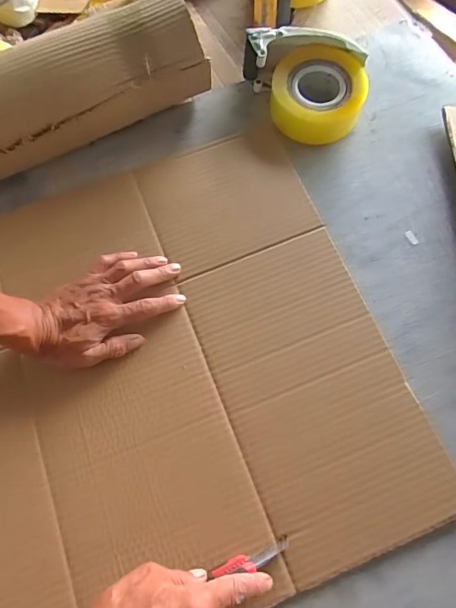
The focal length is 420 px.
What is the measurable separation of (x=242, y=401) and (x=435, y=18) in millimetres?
1285

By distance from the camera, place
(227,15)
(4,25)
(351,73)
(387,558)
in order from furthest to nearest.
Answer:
(4,25) > (227,15) > (351,73) > (387,558)

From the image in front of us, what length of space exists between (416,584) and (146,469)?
0.936ft

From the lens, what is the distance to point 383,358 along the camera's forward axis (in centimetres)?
46.3

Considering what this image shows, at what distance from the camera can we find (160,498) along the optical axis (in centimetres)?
42.4

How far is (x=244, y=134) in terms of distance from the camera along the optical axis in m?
0.557

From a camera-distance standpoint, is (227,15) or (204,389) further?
(227,15)

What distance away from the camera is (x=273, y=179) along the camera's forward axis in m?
0.539

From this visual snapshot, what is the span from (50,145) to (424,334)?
1.645 feet

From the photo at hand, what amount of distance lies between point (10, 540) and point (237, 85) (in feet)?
2.023

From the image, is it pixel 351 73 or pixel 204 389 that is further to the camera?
pixel 351 73

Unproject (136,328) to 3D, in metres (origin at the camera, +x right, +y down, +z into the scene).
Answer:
(-0.107, 0.028, 0.484)

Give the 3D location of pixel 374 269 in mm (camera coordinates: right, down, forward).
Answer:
(180, -42, 509)

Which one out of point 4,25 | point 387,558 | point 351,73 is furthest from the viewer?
point 4,25

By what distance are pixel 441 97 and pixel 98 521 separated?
2.271 feet

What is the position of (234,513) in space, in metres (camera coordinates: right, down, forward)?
(0.006, 0.210, 0.417)

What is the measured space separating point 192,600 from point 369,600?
18.6cm

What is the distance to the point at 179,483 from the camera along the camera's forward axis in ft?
1.410

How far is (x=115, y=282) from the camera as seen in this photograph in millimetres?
468

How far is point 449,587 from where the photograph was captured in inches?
15.71

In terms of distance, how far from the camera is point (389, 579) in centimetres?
40.0

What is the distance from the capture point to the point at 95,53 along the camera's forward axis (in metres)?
0.476

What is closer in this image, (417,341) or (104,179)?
(417,341)
